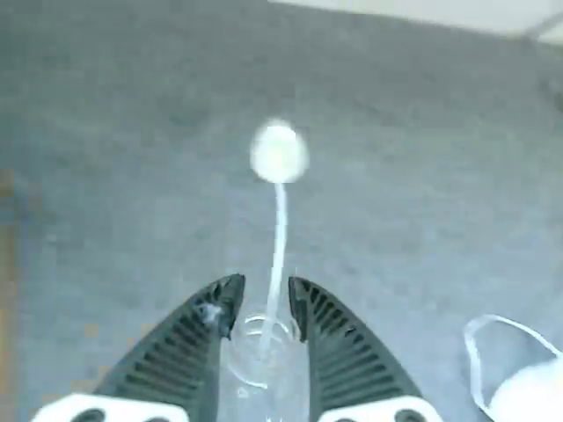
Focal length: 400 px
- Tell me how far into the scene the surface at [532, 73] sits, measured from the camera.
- The camera is 400mm from the surface at [532, 73].
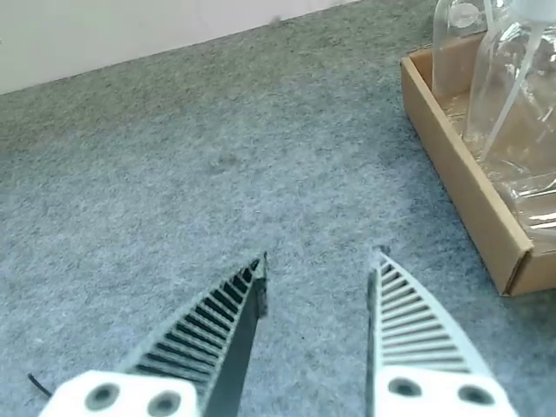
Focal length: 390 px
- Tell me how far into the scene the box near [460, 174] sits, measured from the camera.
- The camera is 198mm from the box near [460, 174].
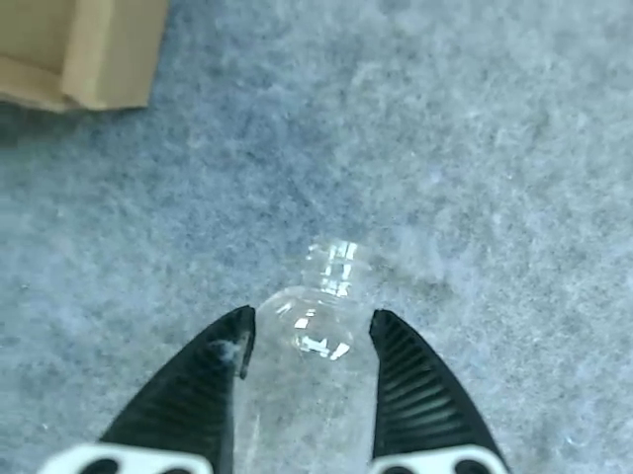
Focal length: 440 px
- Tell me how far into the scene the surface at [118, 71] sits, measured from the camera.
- The camera is 90mm from the surface at [118, 71].
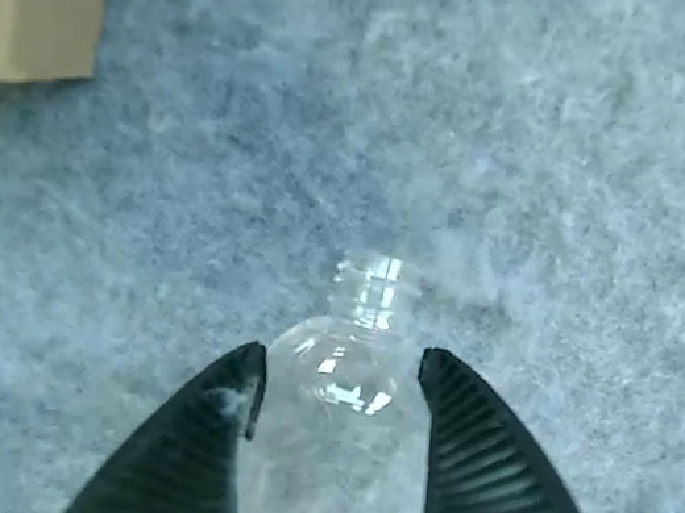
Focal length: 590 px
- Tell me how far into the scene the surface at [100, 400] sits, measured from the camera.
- The camera is 144mm from the surface at [100, 400].
